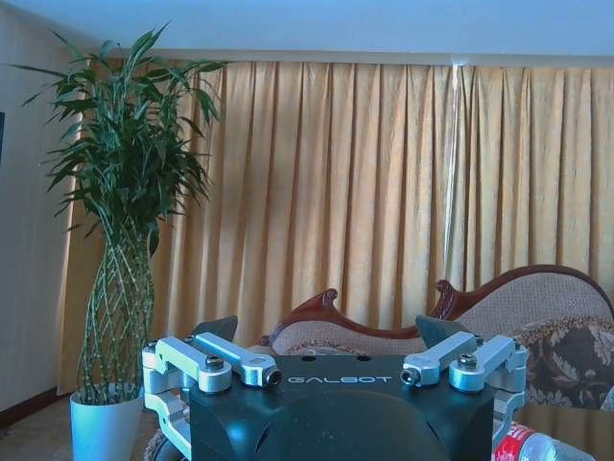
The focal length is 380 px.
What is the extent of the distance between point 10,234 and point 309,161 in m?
1.81

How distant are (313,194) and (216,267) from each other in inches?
31.62

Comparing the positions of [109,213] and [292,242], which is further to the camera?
[292,242]

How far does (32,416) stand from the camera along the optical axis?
227.2 centimetres

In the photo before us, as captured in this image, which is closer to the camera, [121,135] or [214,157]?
[121,135]

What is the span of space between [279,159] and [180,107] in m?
0.76

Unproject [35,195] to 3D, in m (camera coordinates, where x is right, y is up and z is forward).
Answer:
(-1.658, 0.244, 2.268)

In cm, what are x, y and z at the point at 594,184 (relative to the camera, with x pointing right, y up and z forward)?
(181.5, 32.3, 237.9)

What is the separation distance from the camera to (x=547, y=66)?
2431 millimetres

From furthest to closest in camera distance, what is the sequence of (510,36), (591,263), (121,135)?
(591,263), (510,36), (121,135)

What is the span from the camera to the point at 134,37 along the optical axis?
219.0 centimetres

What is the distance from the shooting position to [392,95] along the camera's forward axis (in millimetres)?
2493

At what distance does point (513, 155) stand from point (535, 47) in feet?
2.07

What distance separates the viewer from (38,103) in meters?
2.23

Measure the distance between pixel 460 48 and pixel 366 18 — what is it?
2.076 ft

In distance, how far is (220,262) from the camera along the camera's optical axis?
2.51 m

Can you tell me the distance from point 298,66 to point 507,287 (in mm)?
1879

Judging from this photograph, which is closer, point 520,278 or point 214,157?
point 520,278

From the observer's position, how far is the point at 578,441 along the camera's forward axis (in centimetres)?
55.2

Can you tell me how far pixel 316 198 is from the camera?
249.1 cm

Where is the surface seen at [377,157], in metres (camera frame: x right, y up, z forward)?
(0.450, 0.514, 2.470)

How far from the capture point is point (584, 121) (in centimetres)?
241.1

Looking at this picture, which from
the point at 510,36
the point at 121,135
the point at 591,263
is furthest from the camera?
the point at 591,263
